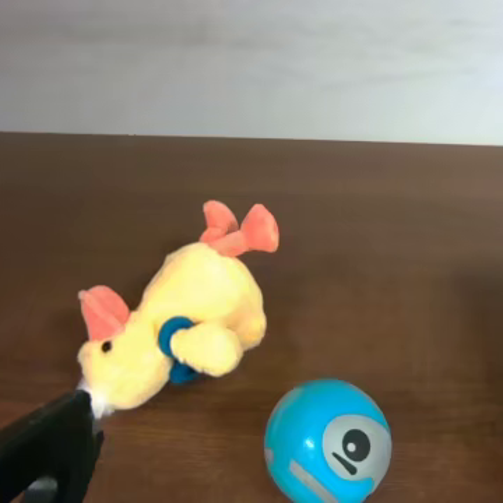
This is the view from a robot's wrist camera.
Query: Suppose the yellow plush duck leans over sideways onto the blue ball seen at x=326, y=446. Which side of the yellow plush duck should be propped, left or right, camera's view?
Options: left | right
Result: right
Query: Which direction should a lid resting on the yellow plush duck be shifted in the image to cover the blue ball instead, left or right?
Options: right | left
Result: right
Query: To crop the yellow plush duck out of the photo while keeping the blue ball, which edge should you trim from: bottom or top?
Options: top | bottom
Result: top
Query: If a horizontal line swept down the image from its top edge, which would it touch first, the blue ball or the yellow plush duck?
Options: the yellow plush duck | the blue ball
Result: the yellow plush duck
